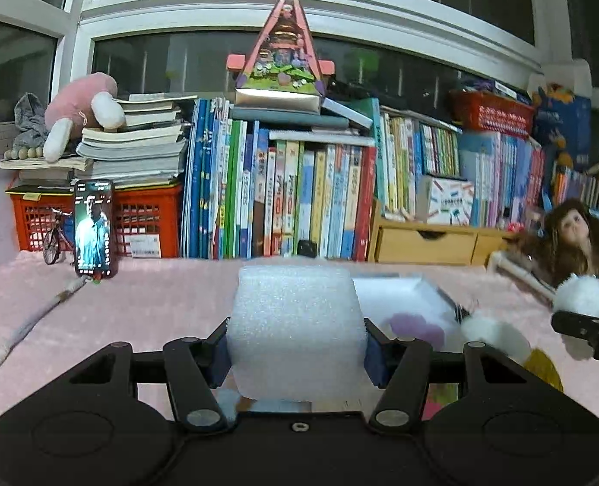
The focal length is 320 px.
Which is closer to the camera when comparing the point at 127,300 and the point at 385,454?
the point at 385,454

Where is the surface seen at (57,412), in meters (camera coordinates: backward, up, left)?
(-0.048, -0.037, 0.053)

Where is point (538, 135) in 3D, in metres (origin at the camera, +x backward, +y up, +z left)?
(-0.662, 0.296, -0.650)

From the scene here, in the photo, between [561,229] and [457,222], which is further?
[457,222]

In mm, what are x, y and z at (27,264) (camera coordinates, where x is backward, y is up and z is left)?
(-445, -40, 511)

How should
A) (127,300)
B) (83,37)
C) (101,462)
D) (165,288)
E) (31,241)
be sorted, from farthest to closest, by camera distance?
(83,37)
(31,241)
(165,288)
(127,300)
(101,462)

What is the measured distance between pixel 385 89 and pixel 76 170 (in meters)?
0.77

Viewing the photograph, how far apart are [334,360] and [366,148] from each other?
0.52 metres

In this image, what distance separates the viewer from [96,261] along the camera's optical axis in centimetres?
45.0

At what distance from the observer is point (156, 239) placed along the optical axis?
0.53 m

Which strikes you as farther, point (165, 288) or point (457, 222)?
point (457, 222)

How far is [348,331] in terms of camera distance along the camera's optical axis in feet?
0.39

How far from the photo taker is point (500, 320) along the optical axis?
0.43 metres

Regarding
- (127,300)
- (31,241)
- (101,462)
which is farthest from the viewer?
(31,241)

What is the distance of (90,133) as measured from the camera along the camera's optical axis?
436 mm

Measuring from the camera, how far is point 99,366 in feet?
0.25

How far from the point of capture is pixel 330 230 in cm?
63.8

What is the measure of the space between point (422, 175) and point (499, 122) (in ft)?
0.84

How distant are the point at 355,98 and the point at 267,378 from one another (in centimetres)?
60.8

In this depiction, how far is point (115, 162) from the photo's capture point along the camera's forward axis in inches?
18.31

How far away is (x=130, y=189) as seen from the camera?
18.73 inches

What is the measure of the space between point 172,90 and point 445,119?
680mm

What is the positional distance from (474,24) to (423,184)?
0.50m
